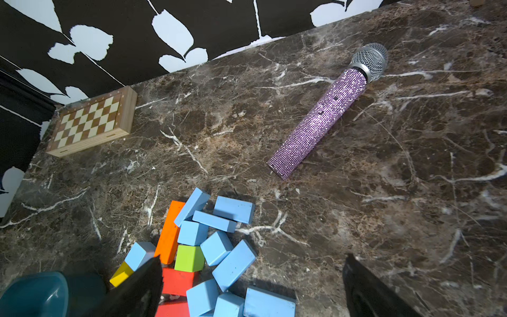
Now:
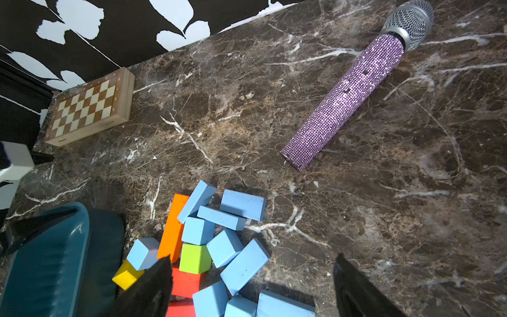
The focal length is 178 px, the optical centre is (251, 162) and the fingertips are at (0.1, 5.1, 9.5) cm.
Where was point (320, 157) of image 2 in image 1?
[301, 168]
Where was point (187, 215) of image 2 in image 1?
[183, 219]
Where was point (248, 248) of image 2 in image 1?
[237, 248]
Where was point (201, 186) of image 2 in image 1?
[196, 193]
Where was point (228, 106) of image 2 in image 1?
[223, 122]
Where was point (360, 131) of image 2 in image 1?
[334, 146]
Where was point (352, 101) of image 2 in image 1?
[325, 121]
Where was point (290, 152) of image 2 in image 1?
[275, 162]
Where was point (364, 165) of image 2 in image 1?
[337, 174]
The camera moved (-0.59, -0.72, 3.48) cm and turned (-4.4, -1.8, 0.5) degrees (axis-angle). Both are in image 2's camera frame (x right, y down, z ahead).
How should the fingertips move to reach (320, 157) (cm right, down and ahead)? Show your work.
Match in image 1: (301, 168)
Lens distortion: small
With the camera's turn undone = (301, 168) rotated by (4.4, 1.8, -0.5) degrees = (307, 154)
Disparity in x = 307 − 320 = -13 px
Pixels from centre = 307 − 251 = 56 px
Depth = (focal length × move right − pixels from centre × move ahead) / disparity = (178 × (-0.59) − 56 × 3.48) / (-13) = (-105.02 − 194.88) / (-13) = -299.9 / (-13) = 23.1 cm
Right of the camera ≈ 9.1 cm
Down from the camera ≈ -0.6 cm
From the fingertips = (right, down, depth) − fingertips = (9.1, -0.6, 23.1) − (0.1, 5.1, 9.5) = (9.0, -5.7, 13.6) cm
If I closed now, would that point be between the fingertips? no
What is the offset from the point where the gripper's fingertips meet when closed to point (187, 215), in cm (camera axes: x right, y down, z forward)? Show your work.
Match in image 1: (183, 219)
Lens distortion: small
With the camera's turn undone = (183, 219) rotated by (4.4, 1.8, -0.5) degrees = (191, 204)
Disparity in y = 204 − 215 = -11 px
Pixels from centre = 204 − 162 = 42 px
Depth = (focal length × move down − pixels from centre × move ahead) / disparity = (178 × (-0.72) − 42 × 3.48) / (-11) = (-128.16 − 146.16) / (-11) = -274.32 / (-11) = 24.9 cm
Right of the camera ≈ -8.9 cm
Down from the camera ≈ 6.9 cm
From the fingertips = (right, down, depth) − fingertips = (-8.9, 6.9, 24.9) − (0.1, 5.1, 9.5) = (-9.0, 1.8, 15.4) cm
If I closed now, would that point be between the fingertips? no
